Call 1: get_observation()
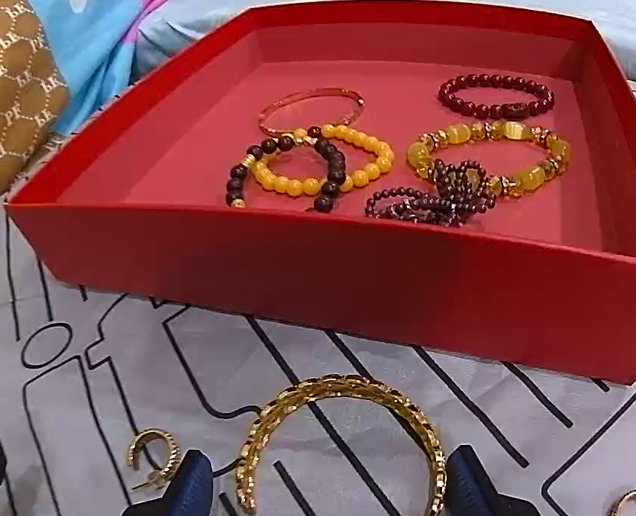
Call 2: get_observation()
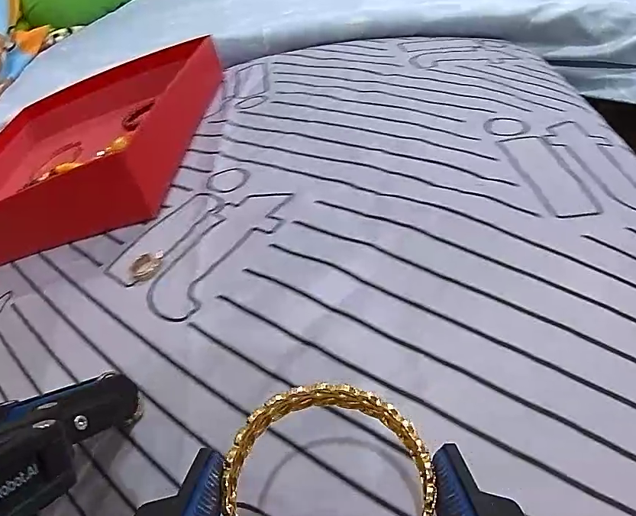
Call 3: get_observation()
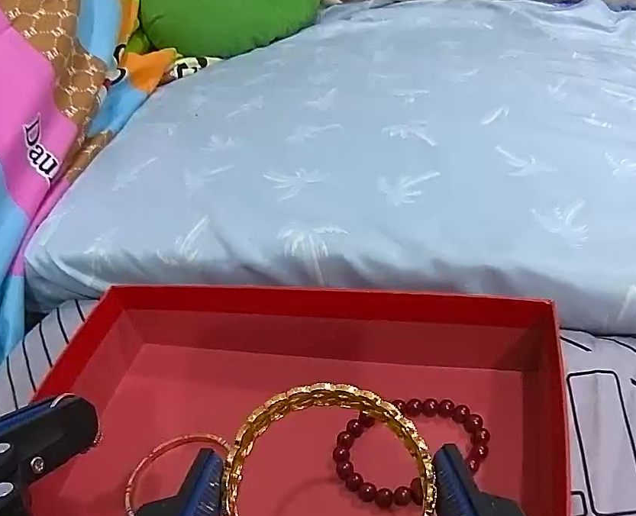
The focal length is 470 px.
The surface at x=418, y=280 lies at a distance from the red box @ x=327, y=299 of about 5.4 centimetres.
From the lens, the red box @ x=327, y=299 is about 22.7 centimetres away.
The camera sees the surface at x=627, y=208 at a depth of 25.9 centimetres.
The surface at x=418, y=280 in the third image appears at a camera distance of 24.8 centimetres.
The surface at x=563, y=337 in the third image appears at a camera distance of 22.6 centimetres.
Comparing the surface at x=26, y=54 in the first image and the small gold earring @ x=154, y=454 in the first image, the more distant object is the surface at x=26, y=54 in the first image.
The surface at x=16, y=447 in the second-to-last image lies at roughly 8.4 centimetres from the camera.
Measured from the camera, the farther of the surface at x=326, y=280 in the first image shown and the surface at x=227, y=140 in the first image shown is the surface at x=227, y=140 in the first image shown.
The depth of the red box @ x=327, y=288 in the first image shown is 14.1 centimetres.
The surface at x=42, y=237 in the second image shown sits 28.5 centimetres from the camera.
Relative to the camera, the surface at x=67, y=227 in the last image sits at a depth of 37.2 centimetres.
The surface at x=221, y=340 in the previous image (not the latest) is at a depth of 20.0 centimetres.
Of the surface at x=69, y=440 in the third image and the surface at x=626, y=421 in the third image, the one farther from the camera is the surface at x=626, y=421 in the third image.
